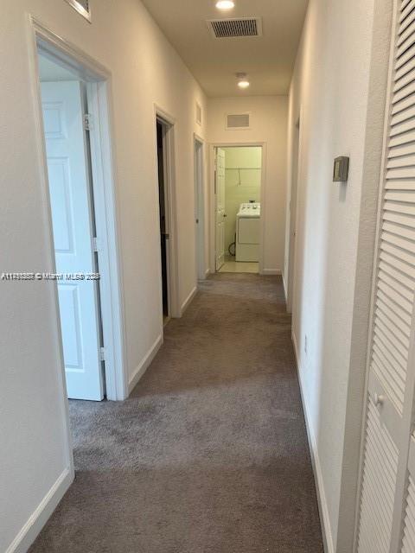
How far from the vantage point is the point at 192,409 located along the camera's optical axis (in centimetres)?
264

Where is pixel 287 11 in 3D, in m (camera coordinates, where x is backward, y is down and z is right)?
(-3.09, -2.03, 0.61)

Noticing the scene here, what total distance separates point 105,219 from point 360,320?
176cm

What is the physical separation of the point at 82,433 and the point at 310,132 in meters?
2.36

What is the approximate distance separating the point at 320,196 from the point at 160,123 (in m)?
2.35

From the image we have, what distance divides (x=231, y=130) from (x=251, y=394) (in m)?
4.48

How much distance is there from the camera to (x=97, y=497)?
1.89 metres

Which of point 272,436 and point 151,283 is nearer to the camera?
point 272,436

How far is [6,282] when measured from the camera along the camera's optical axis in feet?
4.77

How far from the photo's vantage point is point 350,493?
4.48 feet

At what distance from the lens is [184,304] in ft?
15.4

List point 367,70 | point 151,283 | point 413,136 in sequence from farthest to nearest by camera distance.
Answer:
1. point 151,283
2. point 367,70
3. point 413,136

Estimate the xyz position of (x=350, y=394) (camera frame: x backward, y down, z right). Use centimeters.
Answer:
(-130, 38, 46)

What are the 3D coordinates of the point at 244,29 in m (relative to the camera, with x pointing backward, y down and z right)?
(-3.43, -2.09, 0.31)

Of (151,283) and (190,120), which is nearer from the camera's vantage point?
(151,283)

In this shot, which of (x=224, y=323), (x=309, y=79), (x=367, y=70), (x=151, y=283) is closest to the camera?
(x=367, y=70)

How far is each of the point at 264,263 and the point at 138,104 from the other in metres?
3.99

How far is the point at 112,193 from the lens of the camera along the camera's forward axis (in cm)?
249

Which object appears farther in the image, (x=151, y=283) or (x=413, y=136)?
(x=151, y=283)

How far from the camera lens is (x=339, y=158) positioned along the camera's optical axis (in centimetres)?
142

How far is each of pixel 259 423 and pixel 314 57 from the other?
2.29 m

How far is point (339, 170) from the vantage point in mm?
1419

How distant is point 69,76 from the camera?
236cm
